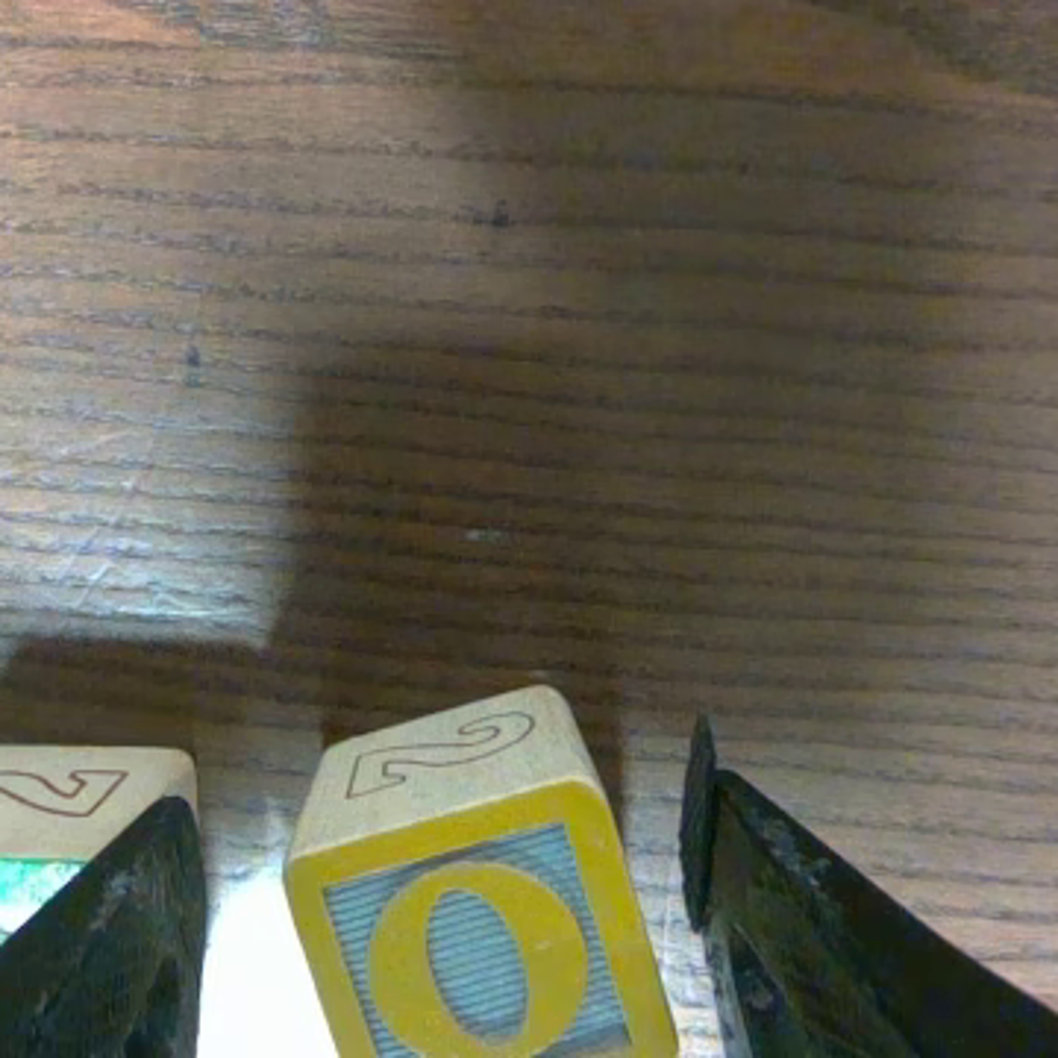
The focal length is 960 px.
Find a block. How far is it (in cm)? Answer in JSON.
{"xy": [456, 880], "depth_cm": 8.4}
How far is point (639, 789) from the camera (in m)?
0.113
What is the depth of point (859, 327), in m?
0.107
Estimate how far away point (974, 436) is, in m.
0.108
